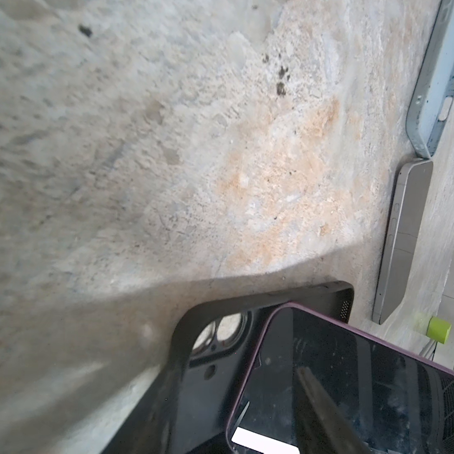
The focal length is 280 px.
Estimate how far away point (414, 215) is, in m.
0.264
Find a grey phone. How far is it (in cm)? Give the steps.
Location: (414, 178)
Edges: (382, 322), (418, 158)
Size in the image = sqrt((418 - 382)^2 + (322 - 158)^2) = 168 px
True size: about 14.7 cm
Depth = focal length * true size / size in the image = 280 * 14.7 / 168 = 24.5 cm
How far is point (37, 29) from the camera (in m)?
0.062
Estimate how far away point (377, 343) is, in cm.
14.8
